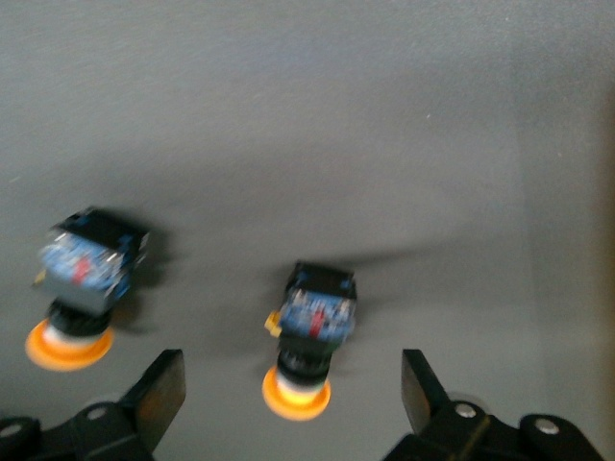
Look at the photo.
distance to the surface at <367, 284> minus distance to the surface at <88, 230>:
0.03 metres.
the yellow-capped button at <299, 378> distance from the surface at <69, 324>:
0.12 metres.
distance camera to the yellow-capped button at <299, 378>:
0.20 metres.
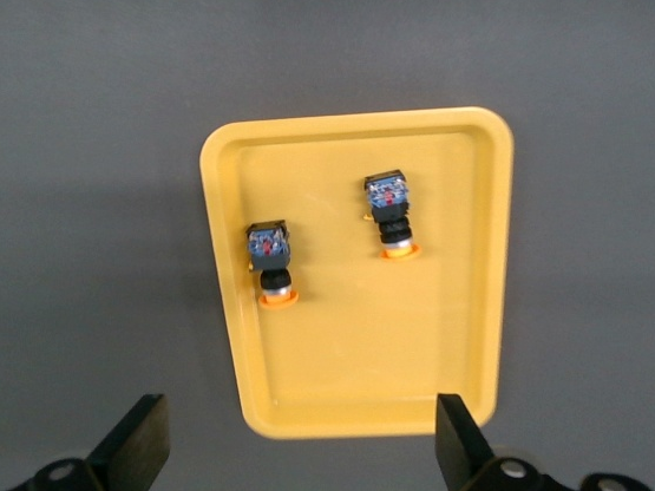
the yellow tray at <367, 354> distance from the surface at <4, 96>:
0.43 metres.
distance camera to the yellow tray at <367, 354>:
0.48 metres.
